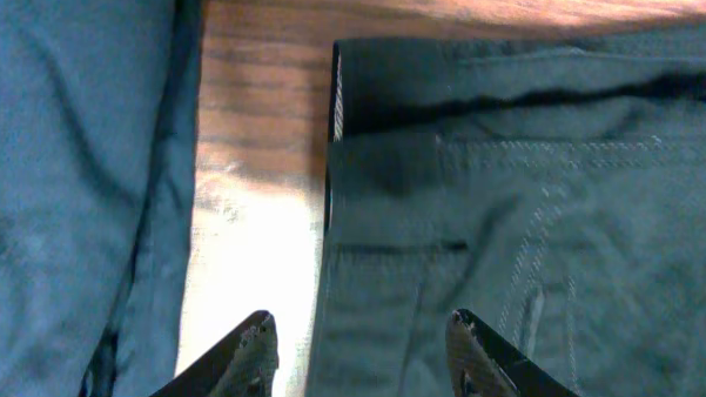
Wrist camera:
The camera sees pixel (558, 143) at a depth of 13.8 centimeters.
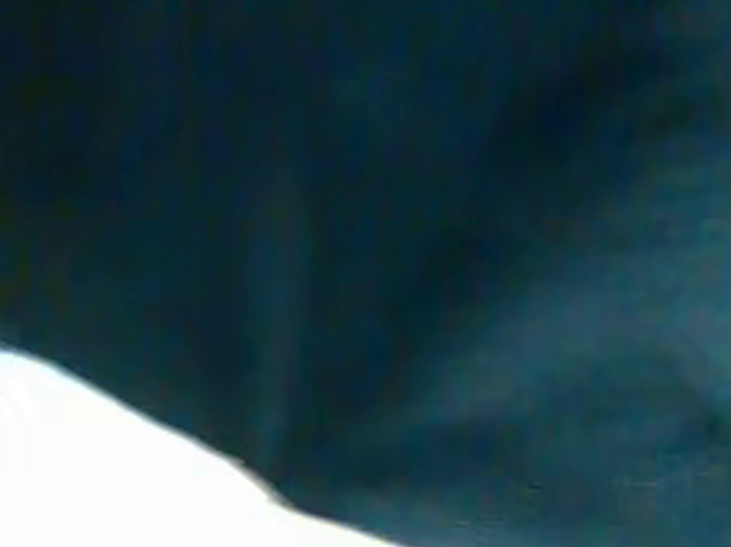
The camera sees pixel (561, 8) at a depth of 8.7 centimeters.
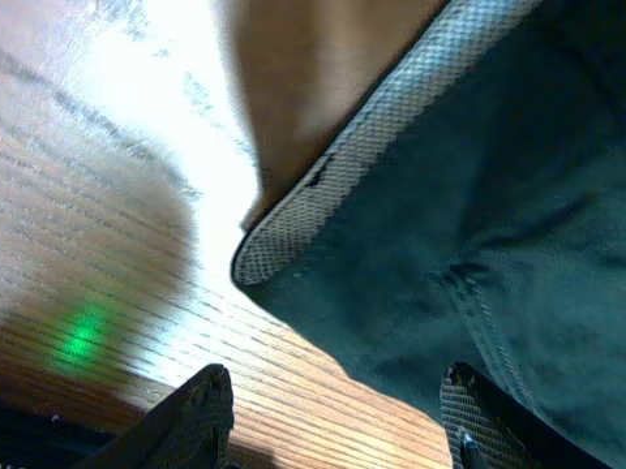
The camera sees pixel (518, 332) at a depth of 14.3 centimeters.
